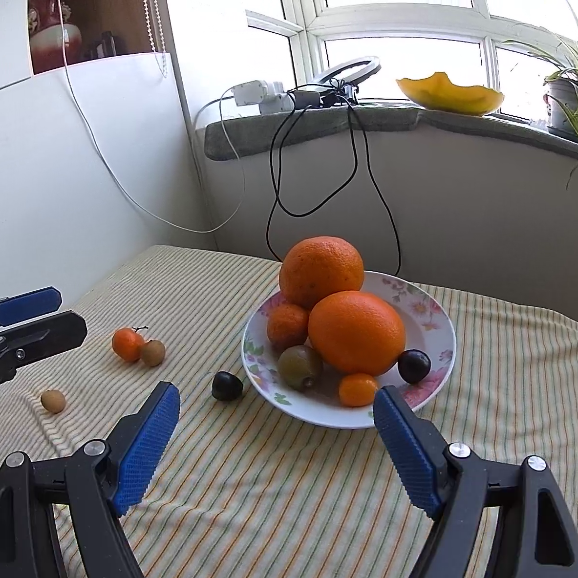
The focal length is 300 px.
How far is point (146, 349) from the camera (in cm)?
28.3
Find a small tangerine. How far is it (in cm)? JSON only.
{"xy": [128, 343], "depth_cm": 28.6}
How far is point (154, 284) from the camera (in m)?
0.417
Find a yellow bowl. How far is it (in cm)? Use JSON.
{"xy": [448, 96], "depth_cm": 29.8}
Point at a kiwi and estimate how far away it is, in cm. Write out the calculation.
Location: (299, 367)
Endpoints: (280, 355), (318, 378)
Size in pixels = √((318 - 280)² + (378 - 355)²) = 44 px
Actual size ≈ 3.3 cm
Distance = focal length × actual size / size in pixels = 300 × 3.3 / 44 = 22.5 cm
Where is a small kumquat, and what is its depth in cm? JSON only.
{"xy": [358, 390], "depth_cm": 19.4}
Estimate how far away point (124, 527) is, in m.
0.152
